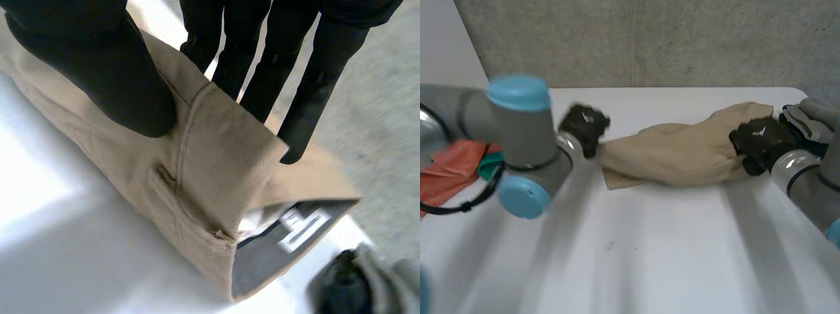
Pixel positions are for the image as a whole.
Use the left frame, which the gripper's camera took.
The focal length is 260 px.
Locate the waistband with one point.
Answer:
[217, 164]

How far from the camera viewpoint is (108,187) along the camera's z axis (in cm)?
20.3

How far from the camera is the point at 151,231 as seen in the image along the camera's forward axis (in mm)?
207

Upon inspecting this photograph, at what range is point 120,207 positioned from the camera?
0.20m

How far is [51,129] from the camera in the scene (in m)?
0.20

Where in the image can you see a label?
[302,229]

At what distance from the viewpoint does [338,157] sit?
1.942 feet
